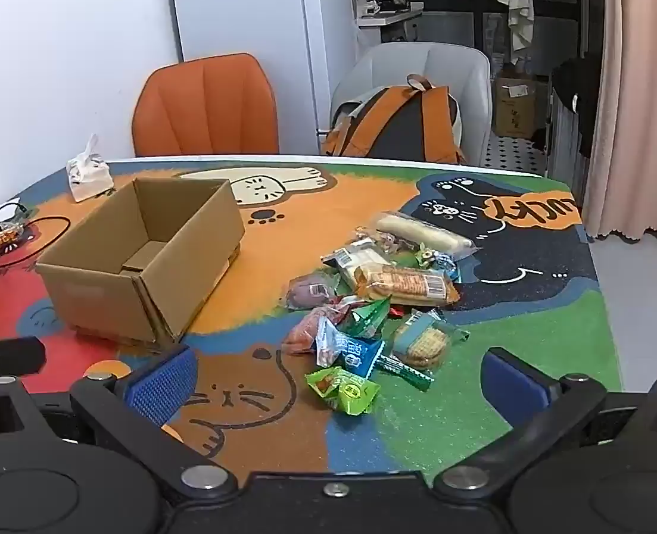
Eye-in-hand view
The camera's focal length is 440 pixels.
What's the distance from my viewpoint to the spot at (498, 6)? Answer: about 107.4 inches
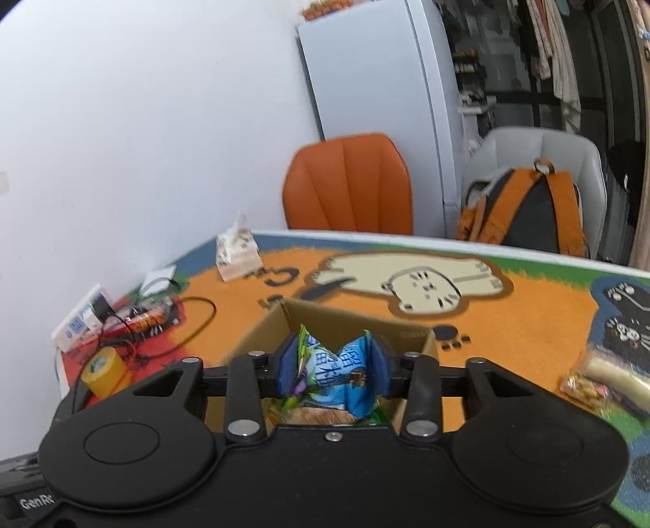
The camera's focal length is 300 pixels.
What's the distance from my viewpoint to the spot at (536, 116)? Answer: about 88.1 inches
